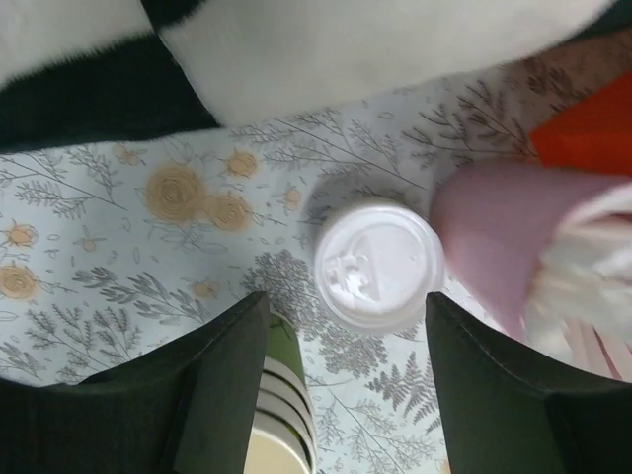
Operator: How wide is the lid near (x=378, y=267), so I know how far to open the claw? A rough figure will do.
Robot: I'd put it at 9 centimetres.
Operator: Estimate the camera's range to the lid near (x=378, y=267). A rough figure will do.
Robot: Approximately 30 centimetres.
